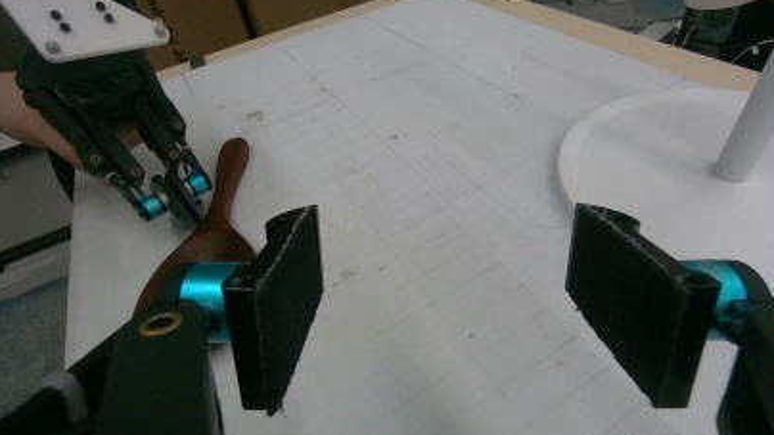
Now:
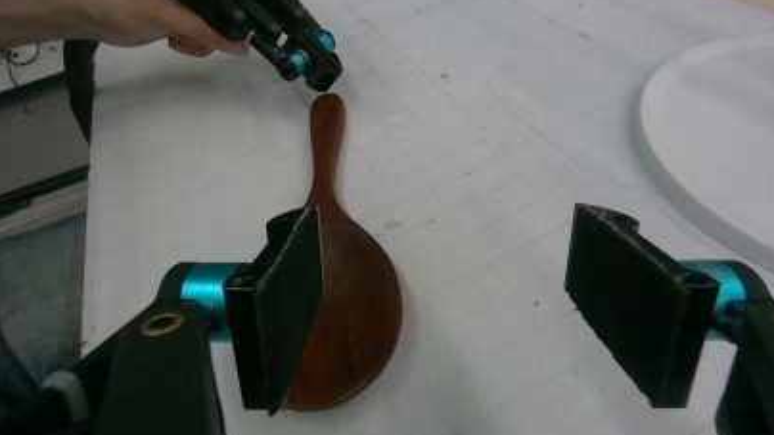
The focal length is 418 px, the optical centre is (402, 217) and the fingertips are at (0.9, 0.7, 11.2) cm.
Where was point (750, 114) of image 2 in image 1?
[649, 160]
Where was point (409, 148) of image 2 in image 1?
[363, 204]
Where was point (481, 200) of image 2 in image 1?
[425, 247]
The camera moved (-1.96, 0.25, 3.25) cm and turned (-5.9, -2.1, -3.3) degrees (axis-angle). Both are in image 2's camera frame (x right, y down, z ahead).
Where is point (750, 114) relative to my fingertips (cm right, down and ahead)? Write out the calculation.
In image 1: (649, 160)
Lens distortion: small
Corrected for the turn = (649, 160) rotated by (5.9, 2.1, 3.3) degrees = (679, 129)
Shift in x = 679 − 750 = -71 px
Pixels from centre = 679 − 402 = 277 px
Depth = (focal length × move right − pixels from centre × move ahead) ÷ shift = (418 × (-1.96) − 277 × 3.25) ÷ (-71) = (-819.28 − 900.25) ÷ (-71) = -1719.53 ÷ (-71) = 24.2 cm
Right of the camera ≈ 20.3 cm
Down from the camera ≈ -6.1 cm
Offset = (right, down, depth) − fingertips = (20.3, -6.1, 24.2) − (0.9, 0.7, 11.2) = (19.4, -6.8, 13.0) cm
If I closed now, would that point be between the fingertips? no
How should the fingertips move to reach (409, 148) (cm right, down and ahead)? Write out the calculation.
In image 1: (363, 204)
Lens distortion: small
Corrected for the turn = (363, 204) rotated by (5.9, 2.1, 3.3) degrees = (380, 159)
Shift in x = 380 − 409 = -29 px
Pixels from centre = 380 − 402 = -22 px
Depth = (focal length × move right − pixels from centre × move ahead) ÷ shift = (418 × (-1.96) − (-22) × 3.25) ÷ (-29) = (-819.28 − (-71.5)) ÷ (-29) = -747.78 ÷ (-29) = 25.8 cm
Right of the camera = (x − centre x) × depth ÷ focal length = (409 − 402) × 25.8 ÷ 418 = 0.4 cm
Down from the camera = (y − centre y) × depth ÷ focal length = (148 − 217) × 25.8 ÷ 418 = -4.3 cm
Offset = (right, down, depth) − fingertips = (0.4, -4.3, 25.8) − (0.9, 0.7, 11.2) = (-0.5, -5.0, 14.6) cm
If I closed now, would that point be between the fingertips? no
